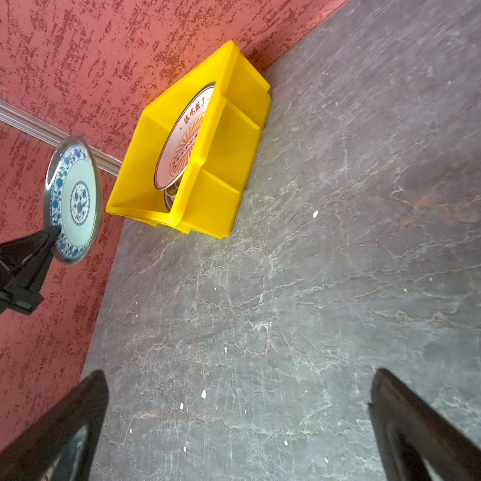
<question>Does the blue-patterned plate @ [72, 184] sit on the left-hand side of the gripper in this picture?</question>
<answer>Yes.</answer>
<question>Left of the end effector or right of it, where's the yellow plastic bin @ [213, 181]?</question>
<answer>left</answer>
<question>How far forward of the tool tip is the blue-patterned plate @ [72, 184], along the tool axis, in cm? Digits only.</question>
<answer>28.4</answer>
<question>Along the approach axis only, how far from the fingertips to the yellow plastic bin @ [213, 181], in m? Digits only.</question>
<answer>0.287</answer>
